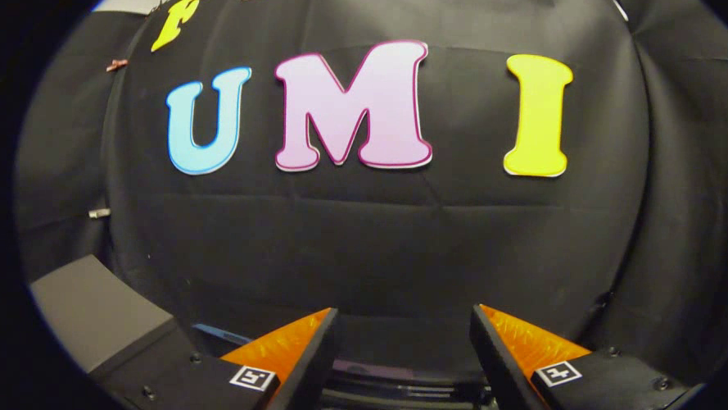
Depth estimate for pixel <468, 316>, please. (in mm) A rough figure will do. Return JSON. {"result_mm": 610}
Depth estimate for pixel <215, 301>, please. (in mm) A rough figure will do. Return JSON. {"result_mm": 779}
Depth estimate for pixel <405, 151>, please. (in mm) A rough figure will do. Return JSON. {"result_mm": 551}
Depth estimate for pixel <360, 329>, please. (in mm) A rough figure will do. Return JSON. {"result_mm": 687}
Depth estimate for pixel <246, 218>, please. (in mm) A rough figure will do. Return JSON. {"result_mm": 674}
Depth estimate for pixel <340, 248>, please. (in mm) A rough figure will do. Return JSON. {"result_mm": 639}
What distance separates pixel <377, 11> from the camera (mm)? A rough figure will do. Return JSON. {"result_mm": 486}
